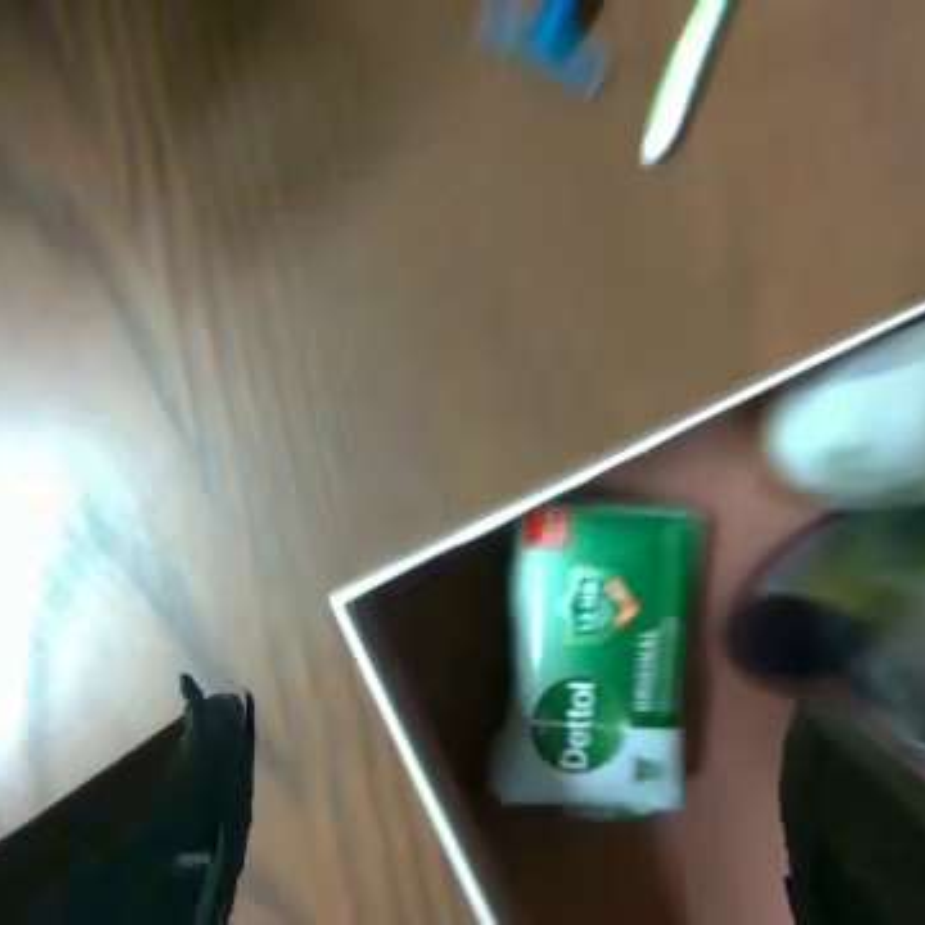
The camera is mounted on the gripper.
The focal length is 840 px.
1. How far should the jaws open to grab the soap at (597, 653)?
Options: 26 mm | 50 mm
50 mm
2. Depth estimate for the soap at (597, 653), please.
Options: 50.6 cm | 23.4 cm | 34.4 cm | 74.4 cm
23.4 cm
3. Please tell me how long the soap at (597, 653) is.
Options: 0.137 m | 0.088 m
0.088 m
